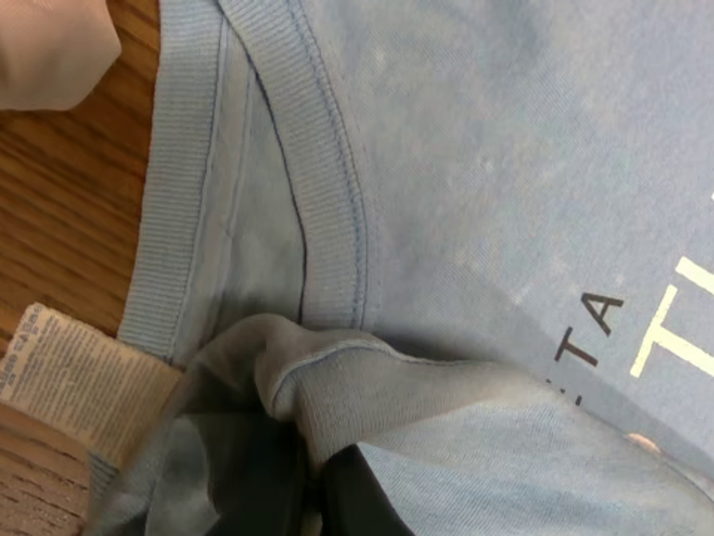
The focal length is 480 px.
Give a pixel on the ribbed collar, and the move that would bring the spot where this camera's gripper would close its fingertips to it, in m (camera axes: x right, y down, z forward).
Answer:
(329, 164), offset (0.002, -0.062, 0.037)

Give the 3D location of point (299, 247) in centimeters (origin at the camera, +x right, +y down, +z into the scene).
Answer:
(-1.6, -0.5, 13.2)

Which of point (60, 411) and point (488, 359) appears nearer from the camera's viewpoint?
point (60, 411)

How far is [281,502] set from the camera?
61 millimetres

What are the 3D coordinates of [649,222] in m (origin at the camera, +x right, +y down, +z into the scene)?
(0.091, -0.014, 0.158)

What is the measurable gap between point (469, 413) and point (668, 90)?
0.117m

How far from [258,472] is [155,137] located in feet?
0.295

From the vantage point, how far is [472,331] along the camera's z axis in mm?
144

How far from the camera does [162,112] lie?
0.394 ft

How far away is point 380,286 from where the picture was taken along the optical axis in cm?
13.7

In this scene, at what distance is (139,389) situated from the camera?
0.402 feet

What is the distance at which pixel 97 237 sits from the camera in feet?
0.387

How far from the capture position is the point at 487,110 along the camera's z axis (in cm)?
14.2

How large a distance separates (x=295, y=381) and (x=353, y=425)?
0.57 inches

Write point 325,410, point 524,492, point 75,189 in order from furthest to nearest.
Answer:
point 524,492 > point 75,189 > point 325,410

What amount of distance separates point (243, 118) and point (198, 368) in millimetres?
66

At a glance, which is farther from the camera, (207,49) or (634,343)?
(634,343)

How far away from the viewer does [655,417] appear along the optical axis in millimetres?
164
